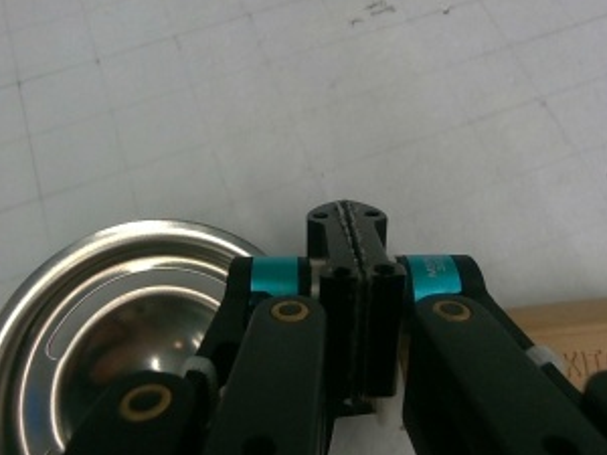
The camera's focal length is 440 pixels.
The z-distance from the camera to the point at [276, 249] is 11 centimetres.
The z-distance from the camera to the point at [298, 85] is 13 centimetres.
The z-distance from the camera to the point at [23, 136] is 12 centimetres.
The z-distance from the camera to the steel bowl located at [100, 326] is 10 centimetres.
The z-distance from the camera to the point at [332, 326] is 8 centimetres.
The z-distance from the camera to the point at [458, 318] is 7 centimetres.
